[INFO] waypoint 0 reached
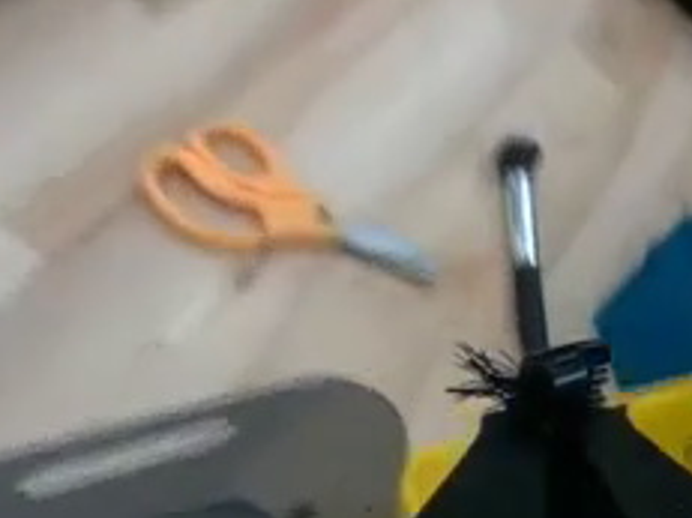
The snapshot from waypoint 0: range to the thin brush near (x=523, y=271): 42.6 centimetres.
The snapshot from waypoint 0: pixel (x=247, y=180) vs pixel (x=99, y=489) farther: Pixel (x=247, y=180).
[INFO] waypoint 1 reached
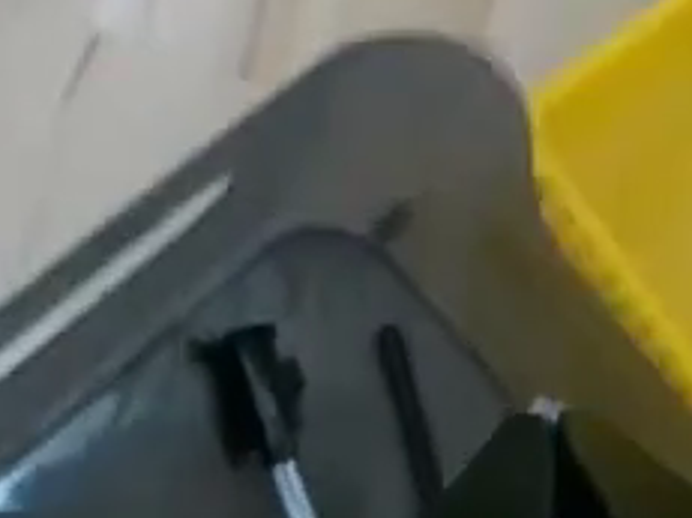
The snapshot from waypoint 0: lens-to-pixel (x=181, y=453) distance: 27.6 centimetres.
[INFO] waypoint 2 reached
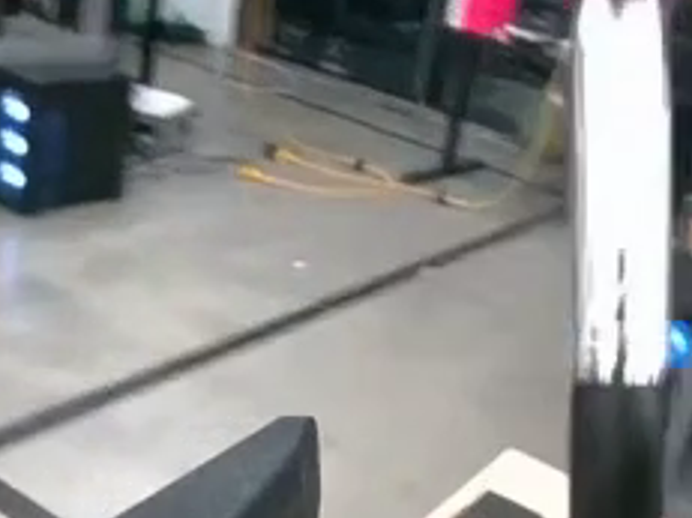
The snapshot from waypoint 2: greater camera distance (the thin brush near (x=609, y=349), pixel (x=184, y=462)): Pixel (x=184, y=462).
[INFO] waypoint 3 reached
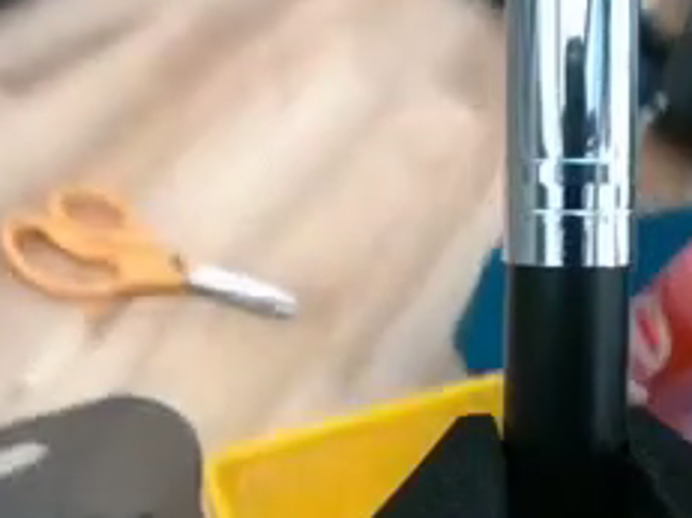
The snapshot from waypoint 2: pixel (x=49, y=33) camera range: 414.2 centimetres.
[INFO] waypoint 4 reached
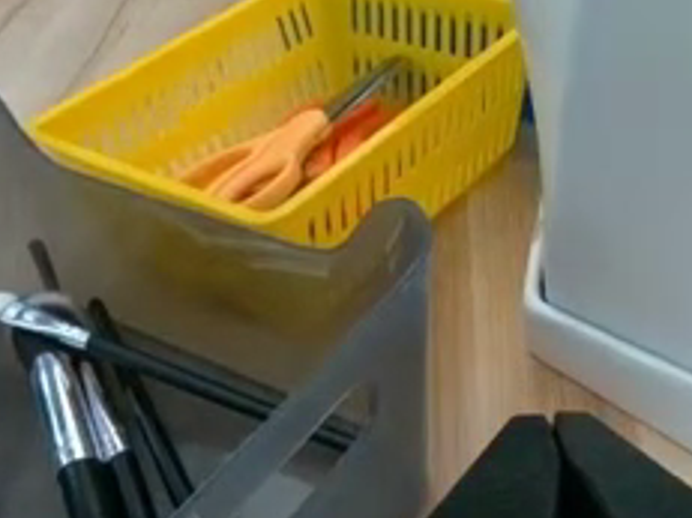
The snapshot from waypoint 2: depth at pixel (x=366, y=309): 346.3 centimetres.
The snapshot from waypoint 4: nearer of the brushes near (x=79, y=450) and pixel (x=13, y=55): The brushes near (x=79, y=450).
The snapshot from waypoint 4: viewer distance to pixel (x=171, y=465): 27.1 centimetres.
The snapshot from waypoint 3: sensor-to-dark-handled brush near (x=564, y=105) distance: 8.7 centimetres.
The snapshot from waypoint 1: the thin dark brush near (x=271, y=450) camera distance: 21.3 centimetres.
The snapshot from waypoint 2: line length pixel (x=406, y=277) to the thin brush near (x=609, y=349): 371.0 centimetres.
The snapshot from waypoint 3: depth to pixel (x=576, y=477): 8.9 centimetres.
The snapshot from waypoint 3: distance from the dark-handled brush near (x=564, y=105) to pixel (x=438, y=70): 52.5 centimetres.
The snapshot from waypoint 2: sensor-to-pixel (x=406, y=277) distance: 381.9 centimetres.
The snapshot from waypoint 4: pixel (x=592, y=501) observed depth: 8.2 centimetres.
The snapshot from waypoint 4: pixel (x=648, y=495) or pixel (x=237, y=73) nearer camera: Pixel (x=648, y=495).
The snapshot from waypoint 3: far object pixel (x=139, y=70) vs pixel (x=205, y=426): Pixel (x=139, y=70).
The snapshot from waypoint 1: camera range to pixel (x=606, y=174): 24.2 centimetres.
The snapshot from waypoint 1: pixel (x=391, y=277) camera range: 22.7 centimetres.
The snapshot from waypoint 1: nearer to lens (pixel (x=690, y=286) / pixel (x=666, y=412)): Pixel (x=666, y=412).
